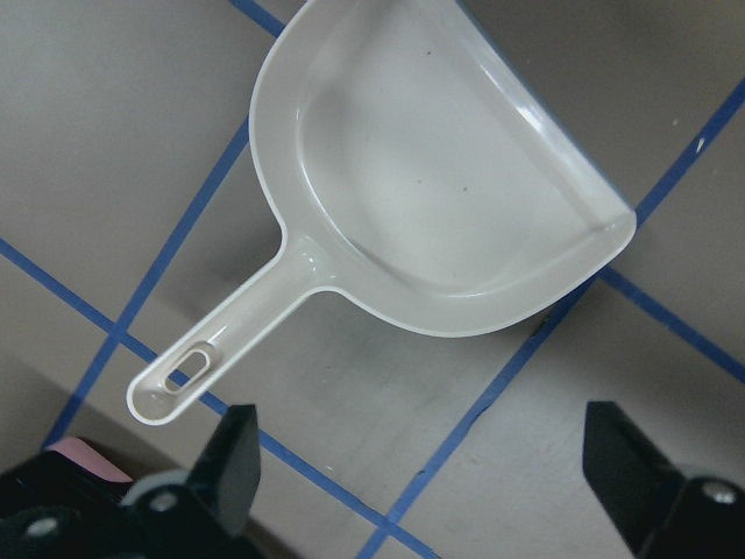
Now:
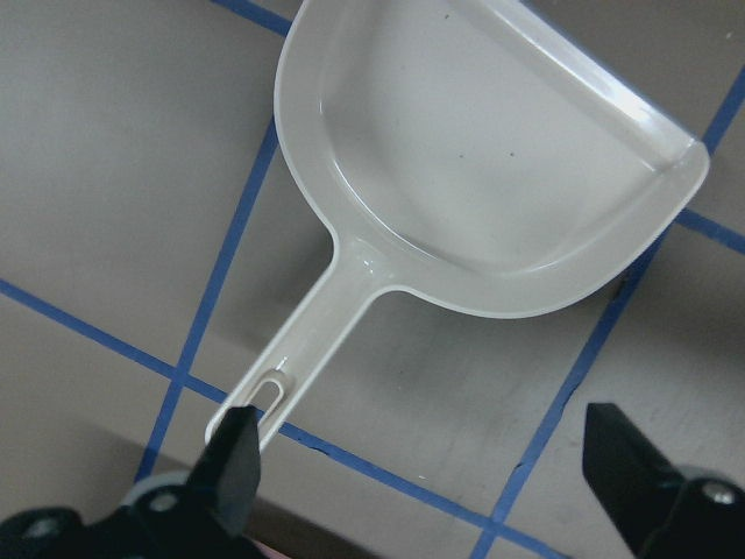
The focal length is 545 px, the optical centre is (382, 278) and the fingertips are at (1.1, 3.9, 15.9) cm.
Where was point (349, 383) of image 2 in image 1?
[277, 368]
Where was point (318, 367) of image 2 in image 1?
[246, 347]
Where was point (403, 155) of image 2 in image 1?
[366, 169]
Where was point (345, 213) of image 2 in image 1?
[300, 211]
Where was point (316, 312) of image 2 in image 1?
[256, 296]
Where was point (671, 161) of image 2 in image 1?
[604, 222]
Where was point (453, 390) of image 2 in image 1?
[373, 393]
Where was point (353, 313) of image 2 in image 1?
[288, 304]
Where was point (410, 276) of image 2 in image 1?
[349, 280]
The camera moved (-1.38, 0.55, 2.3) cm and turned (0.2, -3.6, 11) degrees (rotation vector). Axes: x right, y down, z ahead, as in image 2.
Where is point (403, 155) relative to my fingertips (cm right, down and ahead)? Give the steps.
Same point in image 1: (366, 169)
Lens distortion: small
Corrected for the turn = (366, 169) rotated by (-0.2, 3.6, -11) degrees = (380, 173)
Shift in x = 380 - 403 = -23 px
Pixels from centre = 380 - 382 = -2 px
Depth = (focal length · move right - pixels from centre · move ahead) / shift = (545 · (-1.38) - (-2) · 2.3) / (-23) = (-752.1 - (-4.6)) / (-23) = -747.5 / (-23) = 32.5 cm
Right of the camera = (x - centre x) · depth / focal length = (403 - 382) · 32.5 / 545 = 1.3 cm
Down from the camera = (y - centre y) · depth / focal length = (155 - 278) · 32.5 / 545 = -7.3 cm
From the fingertips = (right, down, depth) - fingertips = (1.3, -7.3, 32.5) - (1.1, 3.9, 15.9) = (0.2, -11.2, 16.6) cm
Between the fingers? no
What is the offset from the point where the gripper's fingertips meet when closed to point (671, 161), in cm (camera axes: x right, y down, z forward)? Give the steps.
Same point in image 1: (604, 222)
Lens distortion: small
Corrected for the turn = (604, 222) rotated by (-0.2, 3.6, -11) degrees = (630, 177)
Shift in x = 630 - 671 = -41 px
Pixels from centre = 630 - 382 = 248 px
Depth = (focal length · move right - pixels from centre · move ahead) / shift = (545 · (-1.38) - 248 · 2.3) / (-41) = (-752.1 - 570.4) / (-41) = -1322.5 / (-41) = 32.3 cm
Right of the camera = (x - centre x) · depth / focal length = (671 - 382) · 32.3 / 545 = 17.1 cm
Down from the camera = (y - centre y) · depth / focal length = (161 - 278) · 32.3 / 545 = -6.9 cm
From the fingertips = (right, down, depth) - fingertips = (17.1, -6.9, 32.3) - (1.1, 3.9, 15.9) = (16.0, -10.8, 16.4) cm
Between the fingers? no
